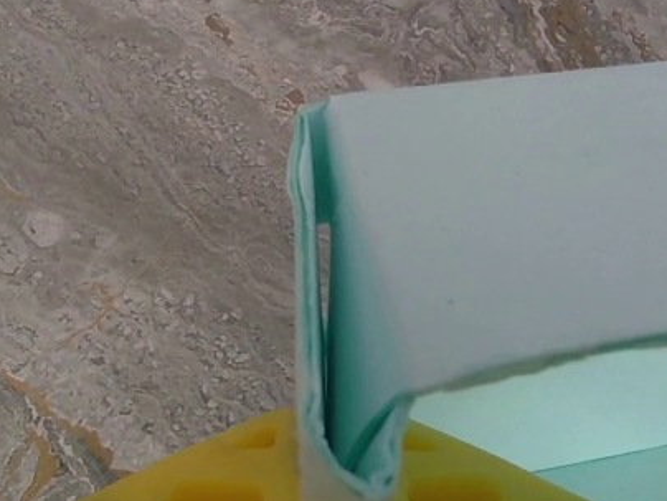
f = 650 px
1. Can you tell me whether the paper box at (580, 222) or pixel (197, 186) is closer to the camera?
the paper box at (580, 222)
2. Can you measure the paper box at (580, 222) to pixel (197, 186)? I need it in inches.
roughly 5.9 inches
3. Camera-to-pixel (390, 397) range? I need it in inches.
roughly 2.0 inches
4. Which of pixel (284, 210) and pixel (557, 392) is at the greater distance from the camera?
pixel (284, 210)
5. Pixel (56, 164) and pixel (491, 116): which of them is farther from the lens?
pixel (56, 164)
6. How far is pixel (86, 475) from me, looking through this camera? I need it in inches.
roughly 6.7 inches
7. need distance pixel (557, 392) to pixel (390, 397)
I need it in inches.
roughly 2.8 inches
